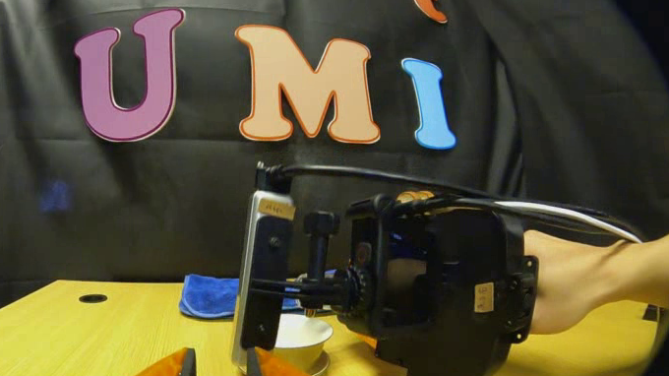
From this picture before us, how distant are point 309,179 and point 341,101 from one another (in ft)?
0.709

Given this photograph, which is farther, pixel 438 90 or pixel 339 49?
pixel 438 90

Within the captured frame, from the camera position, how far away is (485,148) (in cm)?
91.8

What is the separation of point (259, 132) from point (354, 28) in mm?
442

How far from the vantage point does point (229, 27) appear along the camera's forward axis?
1.981 ft

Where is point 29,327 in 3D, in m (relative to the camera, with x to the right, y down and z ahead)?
(-0.374, 0.207, 0.220)

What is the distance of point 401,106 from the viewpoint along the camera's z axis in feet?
2.551

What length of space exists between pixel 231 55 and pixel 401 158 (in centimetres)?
47.3

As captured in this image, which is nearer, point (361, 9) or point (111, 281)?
point (111, 281)

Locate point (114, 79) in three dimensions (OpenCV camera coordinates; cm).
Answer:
(-41.4, -26.7, 48.5)

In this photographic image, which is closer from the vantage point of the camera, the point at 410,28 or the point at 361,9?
the point at 361,9

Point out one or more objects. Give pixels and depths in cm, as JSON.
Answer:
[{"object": "wooden table", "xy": [7, 365], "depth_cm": 12.4}, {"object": "folded blue towel", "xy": [205, 295], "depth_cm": 40.5}, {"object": "white teacup", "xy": [306, 335], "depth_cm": 26.8}]

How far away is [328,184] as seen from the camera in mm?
688

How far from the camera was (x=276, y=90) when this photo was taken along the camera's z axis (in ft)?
2.058

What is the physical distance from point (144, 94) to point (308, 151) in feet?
1.180

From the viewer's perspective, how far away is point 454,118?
0.861 meters

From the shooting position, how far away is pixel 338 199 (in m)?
0.697

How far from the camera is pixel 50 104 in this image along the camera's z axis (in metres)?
0.446
